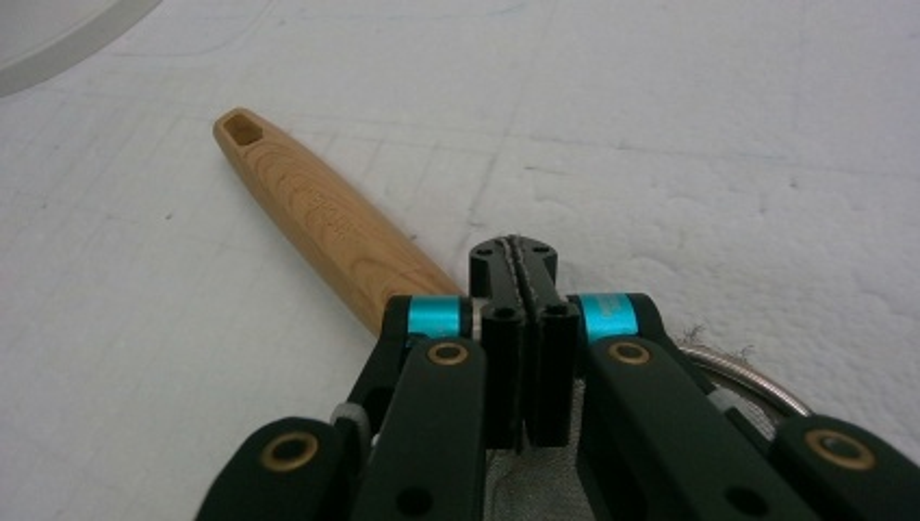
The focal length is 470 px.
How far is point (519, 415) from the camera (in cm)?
7.8
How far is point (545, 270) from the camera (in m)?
0.088
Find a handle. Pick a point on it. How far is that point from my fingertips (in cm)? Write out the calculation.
Where the fingertips would meet: pixel (496, 287), depth ≈ 11.2 cm
Handle: pixel (315, 211), depth ≈ 12.0 cm
Ahead = object depth − fingertip depth = 12.0 − 11.2 = 0.8 cm
Right of the fingertips ≈ -4.5 cm
Down from the fingertips ≈ -1.9 cm
Straight-line distance = √(ahead² + right² + down²) = √(0.8² + (-4.5)² + (-1.9)²) = 4.9 cm
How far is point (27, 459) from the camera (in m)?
0.133
